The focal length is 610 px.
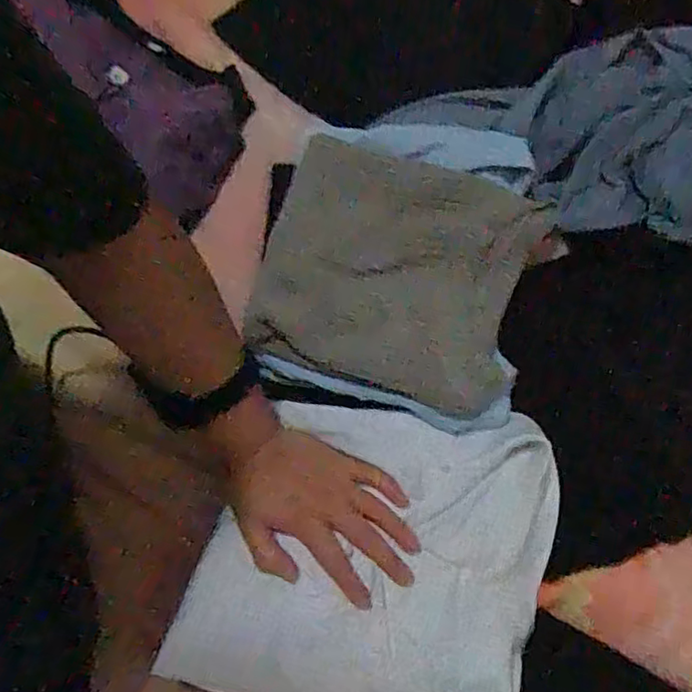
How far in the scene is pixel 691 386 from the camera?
1.664 ft

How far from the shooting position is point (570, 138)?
21.68 inches

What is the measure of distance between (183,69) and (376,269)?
0.291 meters

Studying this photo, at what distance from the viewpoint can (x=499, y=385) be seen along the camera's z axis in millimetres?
512

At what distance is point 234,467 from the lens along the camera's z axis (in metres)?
0.526

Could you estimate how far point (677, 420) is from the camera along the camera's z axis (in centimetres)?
51.0

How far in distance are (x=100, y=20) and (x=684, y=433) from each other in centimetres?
65.5

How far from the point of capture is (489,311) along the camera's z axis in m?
0.522

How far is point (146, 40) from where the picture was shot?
640 millimetres

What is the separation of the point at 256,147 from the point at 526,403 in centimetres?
35.3

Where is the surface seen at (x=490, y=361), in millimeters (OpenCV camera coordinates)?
(125, 14, 515)

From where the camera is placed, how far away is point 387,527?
49.0cm

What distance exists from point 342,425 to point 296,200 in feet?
0.630

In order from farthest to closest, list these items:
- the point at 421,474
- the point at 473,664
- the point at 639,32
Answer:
1. the point at 639,32
2. the point at 421,474
3. the point at 473,664

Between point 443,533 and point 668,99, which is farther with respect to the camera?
point 668,99

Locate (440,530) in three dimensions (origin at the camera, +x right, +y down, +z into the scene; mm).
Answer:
(77, 150, 484)

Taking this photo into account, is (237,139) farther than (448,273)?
Yes

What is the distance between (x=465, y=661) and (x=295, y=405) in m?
0.244

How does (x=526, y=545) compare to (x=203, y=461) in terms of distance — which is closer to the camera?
(x=526, y=545)

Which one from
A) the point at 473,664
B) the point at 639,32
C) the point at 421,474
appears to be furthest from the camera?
the point at 639,32

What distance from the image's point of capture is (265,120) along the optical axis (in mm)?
610

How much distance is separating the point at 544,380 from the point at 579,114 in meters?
0.246

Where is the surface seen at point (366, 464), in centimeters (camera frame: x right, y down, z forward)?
(1.8, 10.0, 50.9)
